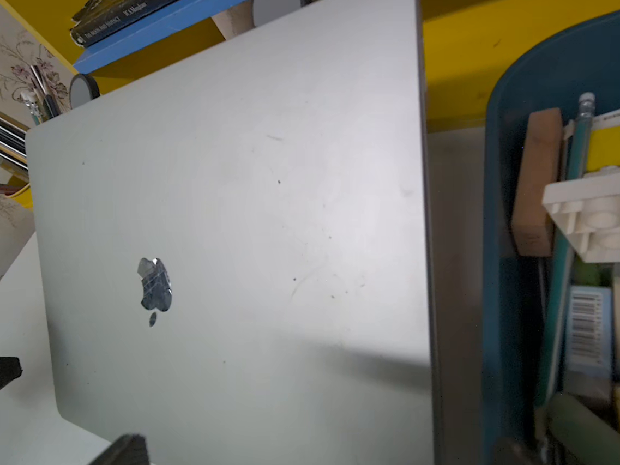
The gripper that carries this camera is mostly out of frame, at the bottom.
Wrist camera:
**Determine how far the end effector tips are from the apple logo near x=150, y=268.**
About 14.4cm

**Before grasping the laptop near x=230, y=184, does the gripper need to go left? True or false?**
True

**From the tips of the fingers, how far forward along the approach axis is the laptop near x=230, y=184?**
About 9.7cm

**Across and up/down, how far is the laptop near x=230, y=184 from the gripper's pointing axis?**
3.6cm left, 3.8cm up

